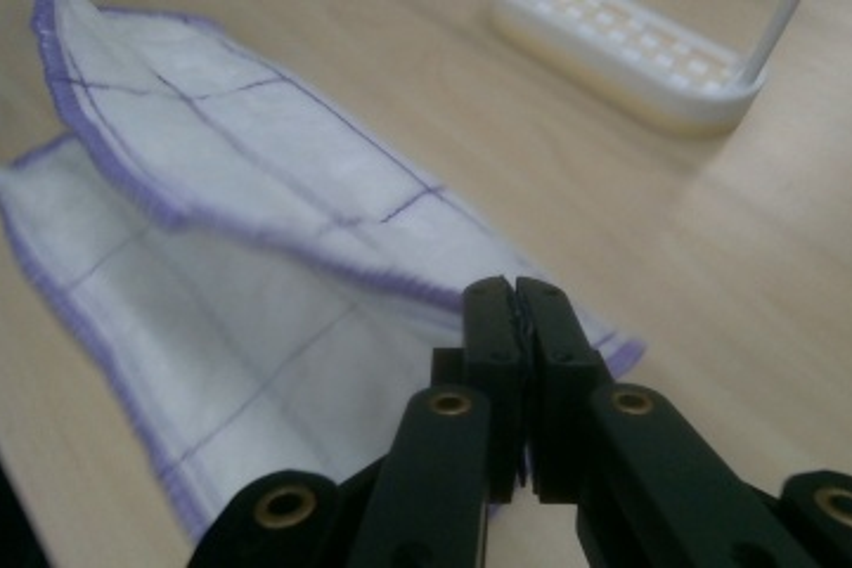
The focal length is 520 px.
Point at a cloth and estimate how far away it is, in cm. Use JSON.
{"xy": [249, 256], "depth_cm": 21.0}
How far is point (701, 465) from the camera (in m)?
0.057
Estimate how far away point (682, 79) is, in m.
0.273
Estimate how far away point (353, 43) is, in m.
0.301
